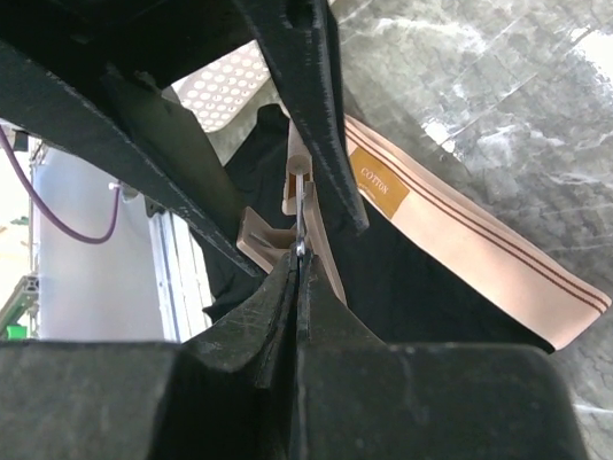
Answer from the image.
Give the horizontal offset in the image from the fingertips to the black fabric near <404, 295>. right 2.3 in
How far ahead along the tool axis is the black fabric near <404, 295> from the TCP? 2.2 in
